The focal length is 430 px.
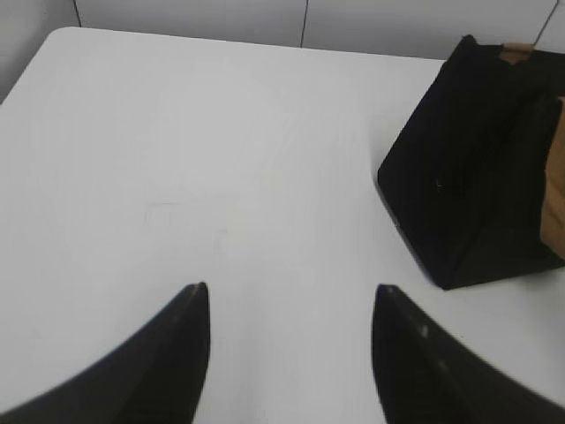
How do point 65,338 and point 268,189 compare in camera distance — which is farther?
point 268,189

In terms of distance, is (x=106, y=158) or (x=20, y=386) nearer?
(x=20, y=386)

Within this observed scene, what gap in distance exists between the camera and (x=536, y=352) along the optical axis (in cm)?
38.1

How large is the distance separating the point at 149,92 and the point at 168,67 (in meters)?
0.07

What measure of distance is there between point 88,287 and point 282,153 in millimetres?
266

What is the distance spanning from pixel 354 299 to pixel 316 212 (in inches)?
4.37

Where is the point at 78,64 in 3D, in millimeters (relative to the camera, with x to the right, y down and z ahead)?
(-298, -195, 629)

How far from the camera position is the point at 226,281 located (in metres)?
0.41

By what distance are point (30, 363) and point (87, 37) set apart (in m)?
0.52

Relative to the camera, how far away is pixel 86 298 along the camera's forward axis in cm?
38.4

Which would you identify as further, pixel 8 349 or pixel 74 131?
pixel 74 131

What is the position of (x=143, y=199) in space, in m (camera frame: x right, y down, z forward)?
(-0.152, -0.001, 0.467)

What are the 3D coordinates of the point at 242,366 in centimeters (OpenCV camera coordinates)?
(-3.5, 13.6, 35.7)

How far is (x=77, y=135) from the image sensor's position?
526 millimetres

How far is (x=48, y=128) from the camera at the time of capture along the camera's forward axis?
53.1 centimetres

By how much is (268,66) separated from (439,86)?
342mm

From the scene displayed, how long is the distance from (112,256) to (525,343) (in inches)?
15.15

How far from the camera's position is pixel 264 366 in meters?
0.36

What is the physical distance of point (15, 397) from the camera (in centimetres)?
32.5

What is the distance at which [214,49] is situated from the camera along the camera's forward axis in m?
0.70

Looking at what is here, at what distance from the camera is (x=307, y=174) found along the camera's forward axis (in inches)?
20.35
